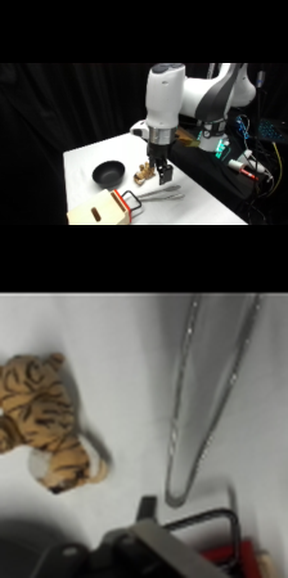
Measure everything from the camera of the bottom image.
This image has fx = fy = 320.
<question>From this vantage point, how far off is pixel [284, 535]? Answer in inches. Digits only.</question>
<answer>12.8</answer>
<question>How far is it from pixel [260, 492] over to pixel [93, 375]? Answer in inches. Digits only.</question>
<answer>8.1</answer>
<question>Order pixel [43, 469] and pixel [181, 506] by distance to the camera: which is closest?</question>
<answer>pixel [43, 469]</answer>
<question>How long would a straight line from pixel [43, 469] to pixel [181, 506] be? Answer in inches. Digits only.</question>
<answer>5.7</answer>
<question>Along the viewing direction, how far away is pixel [93, 375]? Answer in inches. Digits only.</question>
<answer>12.4</answer>
<question>Estimate the distance from the camera to pixel [32, 306]. Answer in inches. Digits only.</question>
<answer>12.1</answer>
<question>Could you estimate how far pixel [93, 437] is from the camera? Answer in inches. Digits only.</question>
<answer>12.9</answer>
<question>Depth of pixel [260, 492] from the viewer? Answer in inches. Digits only.</question>
<answer>12.5</answer>
